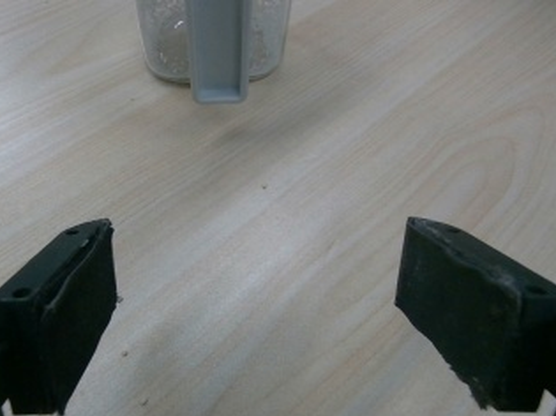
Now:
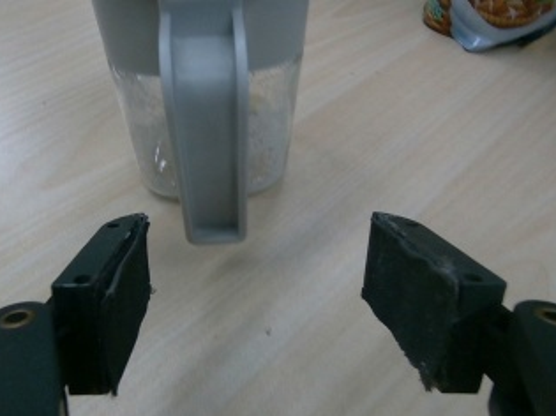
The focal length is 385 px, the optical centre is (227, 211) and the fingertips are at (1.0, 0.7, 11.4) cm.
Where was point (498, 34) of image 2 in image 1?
out of view
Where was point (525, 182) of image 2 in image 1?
[503, 77]
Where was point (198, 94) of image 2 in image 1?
out of view
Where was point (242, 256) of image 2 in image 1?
[240, 130]
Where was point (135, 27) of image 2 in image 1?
out of view
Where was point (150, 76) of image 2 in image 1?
out of view
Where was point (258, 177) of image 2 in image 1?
[256, 62]
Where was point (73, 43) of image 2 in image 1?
out of view
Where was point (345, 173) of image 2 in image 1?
[337, 66]
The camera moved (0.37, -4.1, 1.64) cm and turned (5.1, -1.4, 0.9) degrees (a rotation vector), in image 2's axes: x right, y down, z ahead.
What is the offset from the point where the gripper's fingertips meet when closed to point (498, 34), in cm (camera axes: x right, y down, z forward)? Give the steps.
Same point in image 1: out of view, so can't triangulate
Depth by eye ≈ 24.4 cm
Right of the camera ≈ 17.4 cm
Down from the camera ≈ -11.4 cm
From the fingertips = (right, down, depth) - fingertips = (17.4, -11.4, 24.4) - (1.0, 0.7, 11.4) = (16.4, -12.1, 13.0) cm
Is that point where the fingertips would close? no
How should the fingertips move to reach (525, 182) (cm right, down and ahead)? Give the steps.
Same point in image 1: (503, 77)
Lens distortion: small
Without the rotation = (503, 77) rotated by (-5.1, 1.4, -0.9) degrees = (508, 108)
Shift in y = 108 - 182 = -74 px
Pixels from centre = 108 - 211 = -103 px
Depth = (focal length × move down - pixels from centre × move ahead) / shift = (385 × (-4.1) - (-103) × 1.64) / (-74) = (-1578.5 - (-168.92)) / (-74) = -1409.58 / (-74) = 19.0 cm
Right of the camera = (x - centre x) × depth / focal length = (525 - 227) × 19.0 / 385 = 14.7 cm
Down from the camera = (y - centre y) × depth / focal length = (182 - 211) × 19.0 / 385 = -1.4 cm
From the fingertips = (right, down, depth) - fingertips = (14.7, -1.4, 19.0) - (1.0, 0.7, 11.4) = (13.7, -2.1, 7.6) cm
Is that point where the fingertips would close? no
